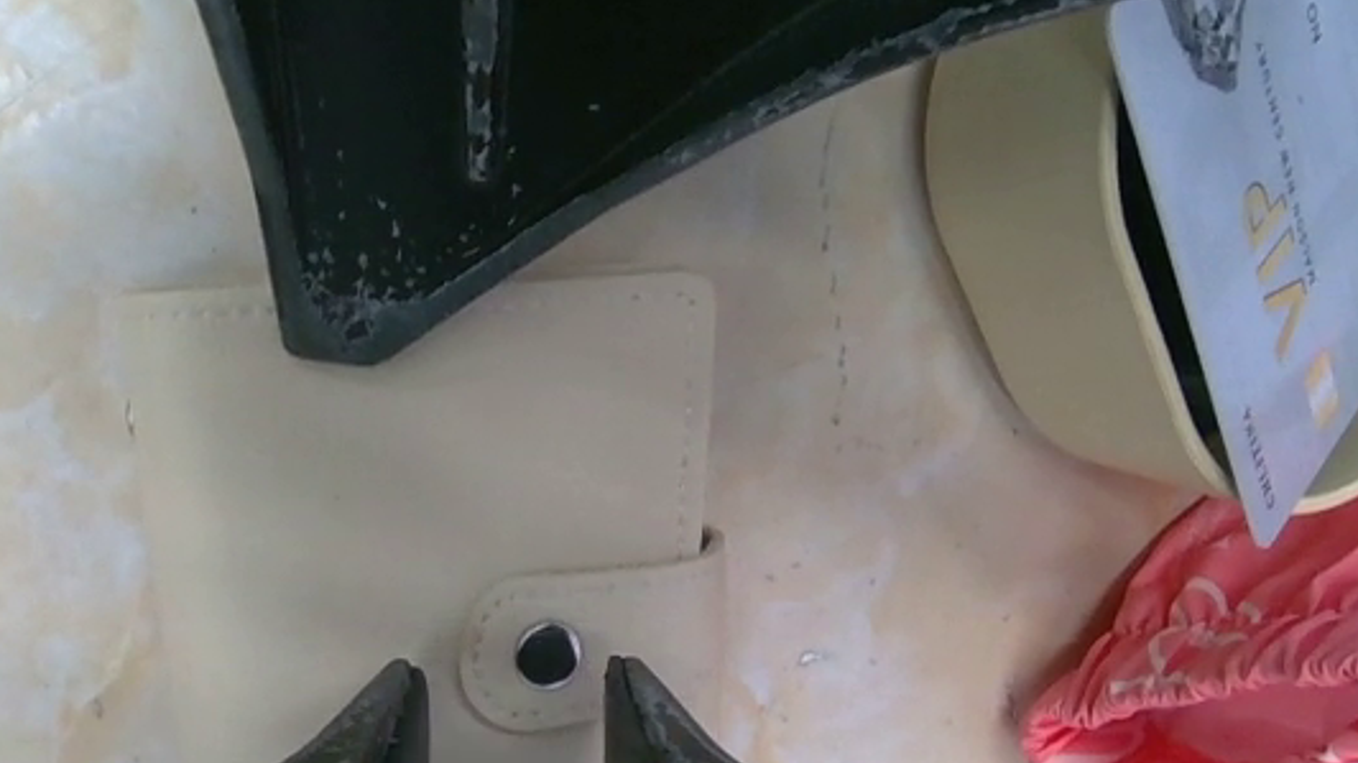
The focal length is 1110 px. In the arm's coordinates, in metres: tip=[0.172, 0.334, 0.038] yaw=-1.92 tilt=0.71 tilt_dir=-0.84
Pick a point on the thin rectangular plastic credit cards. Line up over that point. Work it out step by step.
Thin rectangular plastic credit cards: pixel (1313, 190)
Spot straight below the gripper: (495, 661)
Error right in the picture ≈ 0.118 m
Error up in the picture ≈ 0.067 m
Picture right, in the arm's axes = (cos(yaw), sin(yaw)) = (cos(-1.92), sin(-1.92)) = (-0.342, -0.940)
Picture up, in the arm's axes = (-sin(yaw), cos(yaw)) = (0.940, -0.342)
Move = error right × picture right + error up × picture up = 0.118 × (-0.342, -0.940) + 0.067 × (0.940, -0.342) = (0.023, -0.134) m
Goal = tip + move = (0.172, 0.334) + (0.023, -0.134) = (0.195, 0.200) m
Distance to move = √(0.023² + (-0.134)²) = 0.136 m
Lined up already (within 0.02 m)? 0.136 ≥ 0.02, so no
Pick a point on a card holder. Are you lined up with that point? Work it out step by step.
Card holder: pixel (305, 496)
Spot straight below the gripper: (495, 661)
Error right in the picture ≈ -0.025 m
Error up in the picture ≈ 0.025 m
Picture right, in the arm's axes = (cos(yaw), sin(yaw)) = (cos(-1.92), sin(-1.92)) = (-0.342, -0.940)
Picture up, in the arm's axes = (-sin(yaw), cos(yaw)) = (0.940, -0.342)
Move = error right × picture right + error up × picture up = -0.025 × (-0.342, -0.940) + 0.025 × (0.940, -0.342) = (0.032, 0.015) m
Goal = tip + move = (0.172, 0.334) + (0.032, 0.015) = (0.204, 0.349) m
Distance to move = √(0.032² + 0.015²) = 0.035 m
Lined up (within 0.02 m)? 0.035 ≥ 0.02, so no
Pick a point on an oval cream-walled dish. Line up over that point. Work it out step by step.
Oval cream-walled dish: pixel (1019, 241)
Spot straight below the gripper: (495, 661)
Error right in the picture ≈ 0.077 m
Error up in the picture ≈ 0.059 m
Picture right, in the arm's axes = (cos(yaw), sin(yaw)) = (cos(-1.92), sin(-1.92)) = (-0.342, -0.940)
Picture up, in the arm's axes = (-sin(yaw), cos(yaw)) = (0.940, -0.342)
Move = error right × picture right + error up × picture up = 0.077 × (-0.342, -0.940) + 0.059 × (0.940, -0.342) = (0.029, -0.093) m
Goal = tip + move = (0.172, 0.334) + (0.029, -0.093) = (0.201, 0.241) m
Distance to move = √(0.029² + (-0.093)²) = 0.097 m
Lined up already (within 0.02 m)? 0.097 ≥ 0.02, so no
